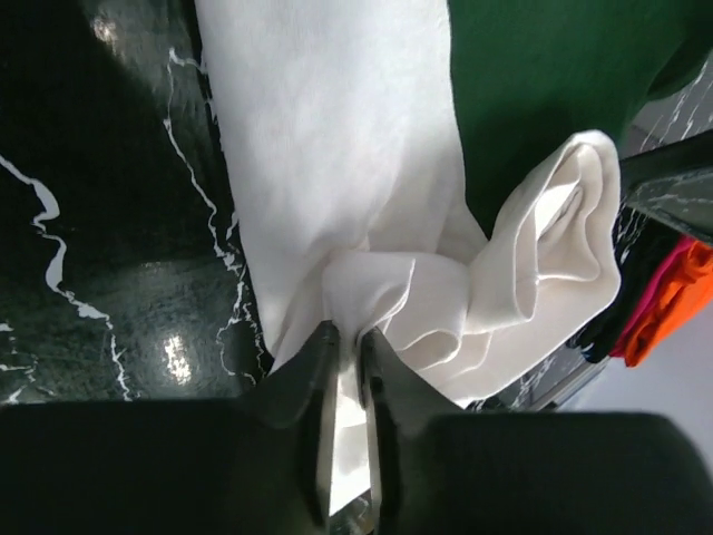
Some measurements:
Input: Which object has the greater depth, pixel (x=398, y=127) or pixel (x=163, y=39)?
(a) pixel (x=398, y=127)
(b) pixel (x=163, y=39)
Output: a
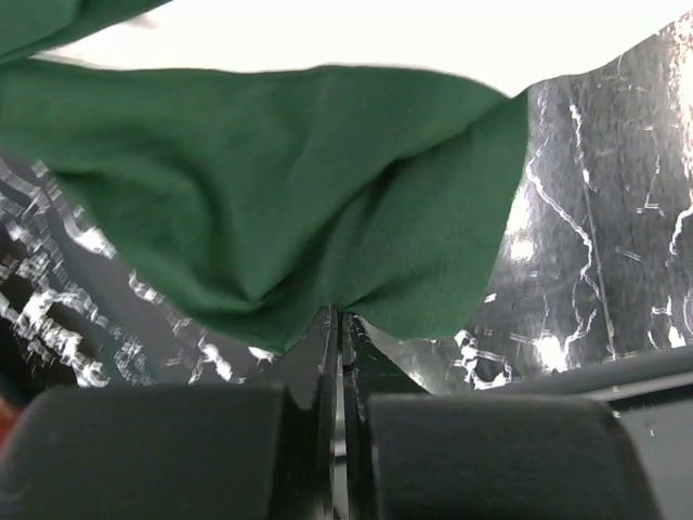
Input: Which object has the greater depth, pixel (x=311, y=144) or pixel (x=4, y=244)?
(a) pixel (x=4, y=244)
(b) pixel (x=311, y=144)
Output: a
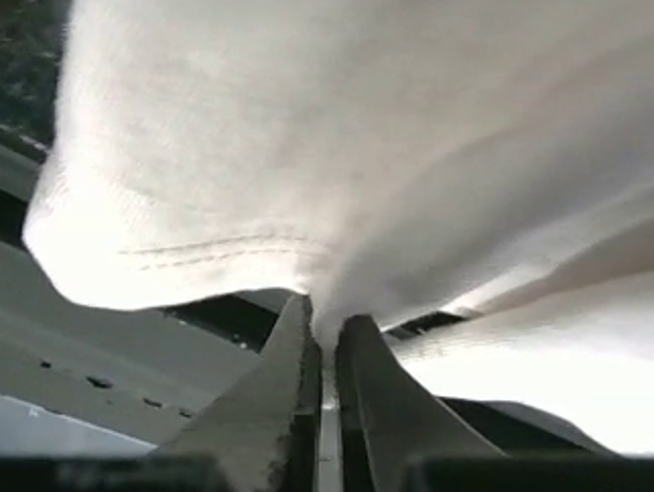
Input: Which object has the greater depth, pixel (x=435, y=360) or pixel (x=303, y=301)?
(a) pixel (x=435, y=360)
(b) pixel (x=303, y=301)
Output: a
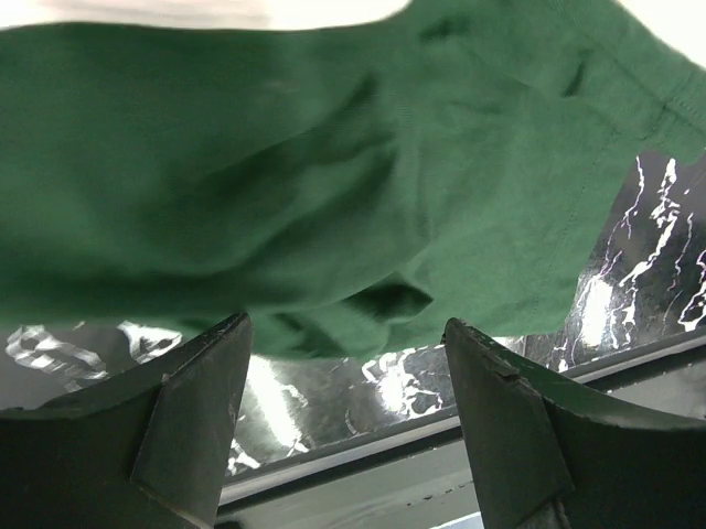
Input: Which object has the greater depth, pixel (x=685, y=257) or pixel (x=489, y=414)?
(a) pixel (x=489, y=414)
(b) pixel (x=685, y=257)
Output: b
